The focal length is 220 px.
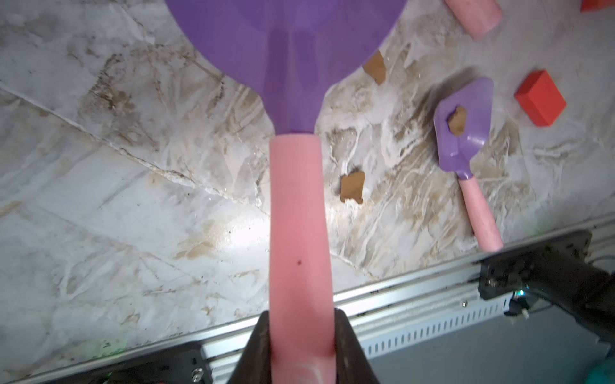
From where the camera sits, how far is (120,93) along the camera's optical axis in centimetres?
18.2

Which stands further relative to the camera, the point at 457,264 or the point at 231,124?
the point at 457,264

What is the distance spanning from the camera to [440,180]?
27.0 cm

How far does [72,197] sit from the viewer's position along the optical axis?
19.6 centimetres

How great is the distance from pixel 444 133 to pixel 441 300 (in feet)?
0.788

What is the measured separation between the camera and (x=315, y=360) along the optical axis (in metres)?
0.069

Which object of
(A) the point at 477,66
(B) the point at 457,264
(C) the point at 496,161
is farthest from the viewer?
(B) the point at 457,264

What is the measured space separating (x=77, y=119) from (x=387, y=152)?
29.2cm

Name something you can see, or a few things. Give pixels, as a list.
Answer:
- purple trowel (289,67)

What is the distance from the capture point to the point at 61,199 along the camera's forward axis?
0.639 feet

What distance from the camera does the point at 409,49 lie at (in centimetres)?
21.9

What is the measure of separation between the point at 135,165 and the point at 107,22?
0.342ft

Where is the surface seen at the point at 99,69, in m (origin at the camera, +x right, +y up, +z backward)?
(-0.165, 0.099, -0.175)

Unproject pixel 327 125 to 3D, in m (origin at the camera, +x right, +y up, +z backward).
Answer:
(0.024, 0.073, -0.223)

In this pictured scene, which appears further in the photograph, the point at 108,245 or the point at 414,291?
the point at 414,291

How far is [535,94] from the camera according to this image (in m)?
0.246

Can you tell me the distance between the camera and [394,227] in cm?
27.6

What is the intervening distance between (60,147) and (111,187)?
1.81 inches
